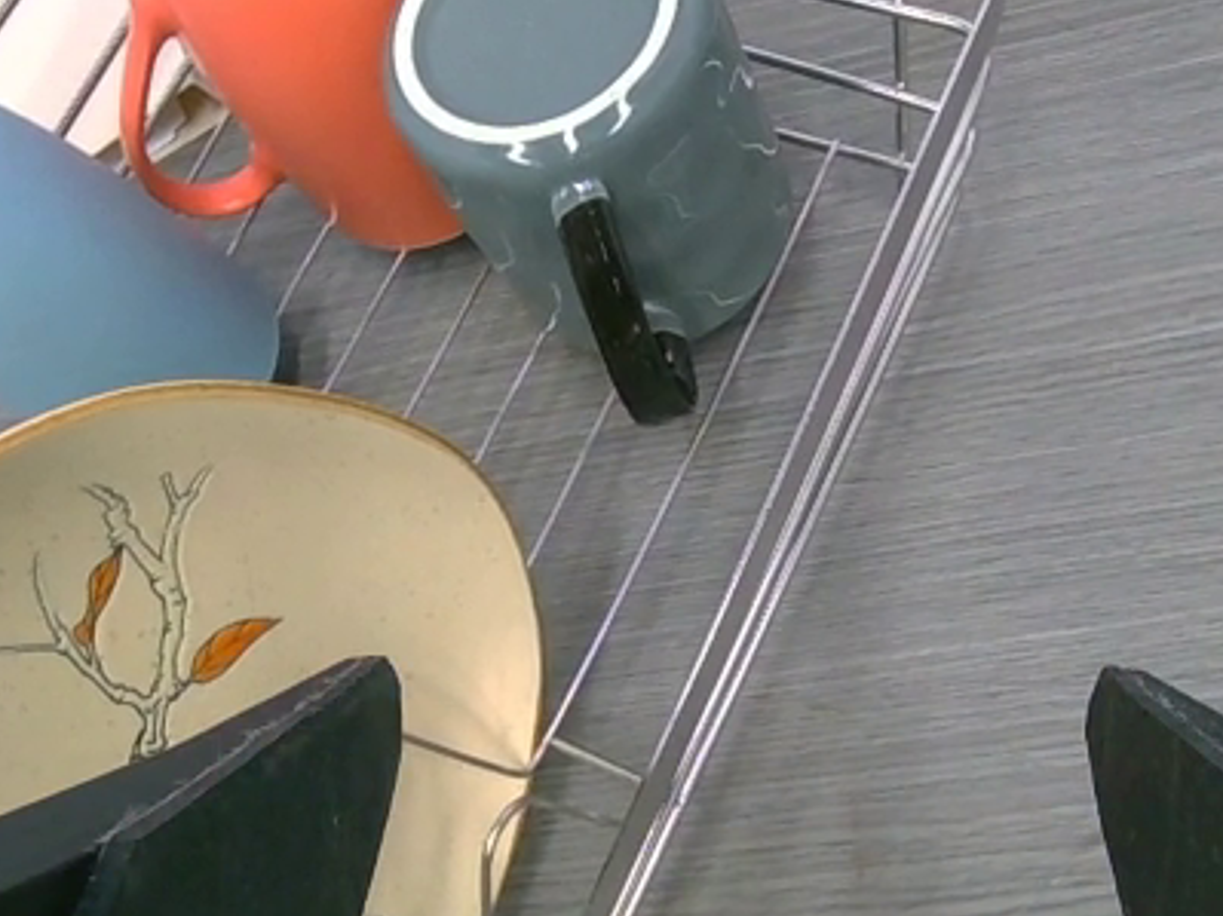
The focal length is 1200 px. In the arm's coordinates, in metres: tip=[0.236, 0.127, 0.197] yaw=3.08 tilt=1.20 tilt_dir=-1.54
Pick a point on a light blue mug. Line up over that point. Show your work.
Light blue mug: at (26, 264)
Going straight down, the gripper lands at: (915, 834)
Gap right in the image ≈ -0.197 m
Gap up in the image ≈ 0.128 m
Image right, in the arm's axes = (cos(yaw), sin(yaw)) = (cos(3.08), sin(3.08)) = (-0.998, 0.062)
Image up, in the arm's axes = (-sin(yaw), cos(yaw)) = (-0.062, -0.998)
Move = gap right * image right + gap up * image up = -0.197 * (-0.998, 0.062) + 0.128 * (-0.062, -0.998) = (0.189, -0.140) m
New position = tip + move = (0.236, 0.127) + (0.189, -0.140) = (0.425, -0.013) m
Length of the move = sqrt(0.189^2 + (-0.140)^2) = 0.235 m
Lined up before moving (within 0.02 m)? 0.235 >= 0.02, so no
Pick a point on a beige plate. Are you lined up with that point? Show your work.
Beige plate: at (148, 559)
Going straight down, the gripper lands at: (915, 834)
Gap right in the image ≈ -0.116 m
Gap up in the image ≈ 0.036 m
Image right, in the arm's axes = (cos(yaw), sin(yaw)) = (cos(3.08), sin(3.08)) = (-0.998, 0.062)
Image up, in the arm's axes = (-sin(yaw), cos(yaw)) = (-0.062, -0.998)
Move = gap right * image right + gap up * image up = -0.116 * (-0.998, 0.062) + 0.036 * (-0.062, -0.998) = (0.114, -0.043) m
New position = tip + move = (0.236, 0.127) + (0.114, -0.043) = (0.350, 0.084) m
Length of the move = sqrt(0.114^2 + (-0.043)^2) = 0.122 m
Lined up (within 0.02 m)? 0.122 >= 0.02, so no
